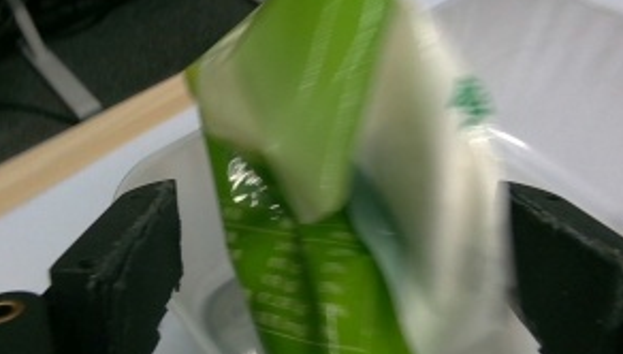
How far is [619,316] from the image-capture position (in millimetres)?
70

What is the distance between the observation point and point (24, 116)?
128.2 cm

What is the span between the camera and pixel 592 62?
0.237 metres

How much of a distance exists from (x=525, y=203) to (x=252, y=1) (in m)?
1.723

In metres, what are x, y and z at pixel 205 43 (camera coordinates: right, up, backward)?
(-0.349, 0.438, -1.514)

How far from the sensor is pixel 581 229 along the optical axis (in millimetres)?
78

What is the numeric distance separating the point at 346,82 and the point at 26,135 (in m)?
1.395

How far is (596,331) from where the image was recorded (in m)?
0.073

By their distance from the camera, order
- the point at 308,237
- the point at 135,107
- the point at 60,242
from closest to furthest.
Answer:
the point at 308,237
the point at 60,242
the point at 135,107

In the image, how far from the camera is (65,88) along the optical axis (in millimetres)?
1314

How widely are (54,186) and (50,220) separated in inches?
0.97

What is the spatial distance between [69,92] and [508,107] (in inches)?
51.99

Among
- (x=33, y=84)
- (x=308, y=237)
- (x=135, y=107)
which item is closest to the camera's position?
(x=308, y=237)

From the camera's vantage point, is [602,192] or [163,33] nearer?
[602,192]

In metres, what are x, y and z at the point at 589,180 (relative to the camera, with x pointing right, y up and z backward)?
(0.156, -0.002, -0.264)

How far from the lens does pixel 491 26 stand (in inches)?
10.16

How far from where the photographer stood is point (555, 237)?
80mm

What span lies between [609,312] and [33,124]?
145.8cm

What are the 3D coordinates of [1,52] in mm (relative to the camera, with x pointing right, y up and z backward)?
(-1014, 408, -1469)

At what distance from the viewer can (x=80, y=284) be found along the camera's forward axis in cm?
6.3

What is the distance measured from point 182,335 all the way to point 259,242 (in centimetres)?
13.0

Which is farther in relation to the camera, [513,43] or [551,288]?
[513,43]

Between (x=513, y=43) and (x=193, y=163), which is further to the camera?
(x=513, y=43)
